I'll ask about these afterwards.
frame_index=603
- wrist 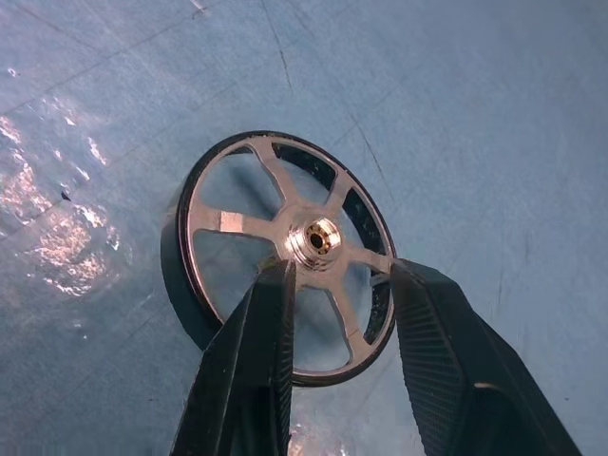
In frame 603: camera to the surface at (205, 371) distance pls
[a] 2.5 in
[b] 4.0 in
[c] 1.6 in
a

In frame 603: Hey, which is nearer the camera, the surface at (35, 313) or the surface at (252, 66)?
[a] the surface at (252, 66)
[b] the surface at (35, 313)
b

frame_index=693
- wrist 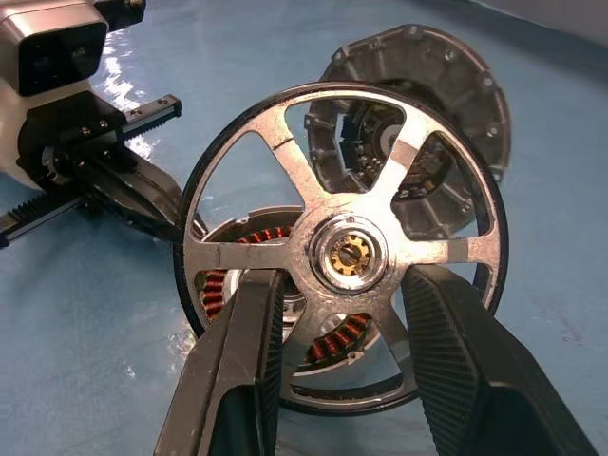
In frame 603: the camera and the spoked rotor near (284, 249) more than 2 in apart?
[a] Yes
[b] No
a

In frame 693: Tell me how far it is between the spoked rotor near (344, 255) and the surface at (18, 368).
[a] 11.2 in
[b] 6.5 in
b

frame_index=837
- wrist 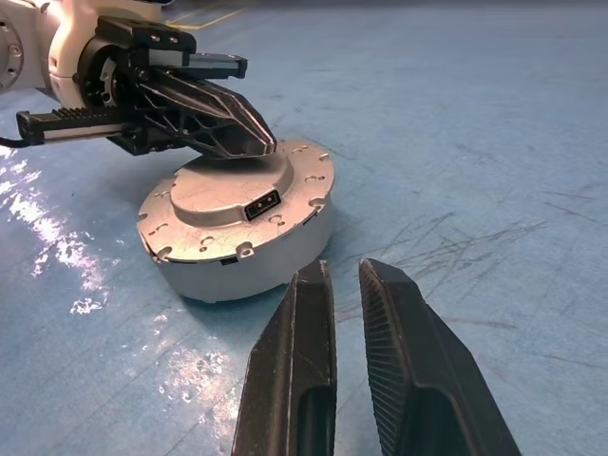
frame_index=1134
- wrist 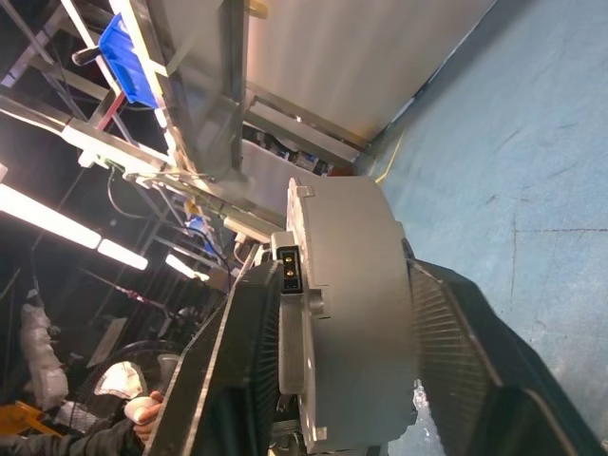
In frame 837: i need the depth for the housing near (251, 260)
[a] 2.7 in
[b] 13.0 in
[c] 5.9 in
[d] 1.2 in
c

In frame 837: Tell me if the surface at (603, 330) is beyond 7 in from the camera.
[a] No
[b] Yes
a

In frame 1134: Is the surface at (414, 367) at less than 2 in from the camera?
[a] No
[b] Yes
a

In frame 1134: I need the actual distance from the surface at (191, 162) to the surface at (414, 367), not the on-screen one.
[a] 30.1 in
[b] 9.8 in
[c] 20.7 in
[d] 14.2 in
a

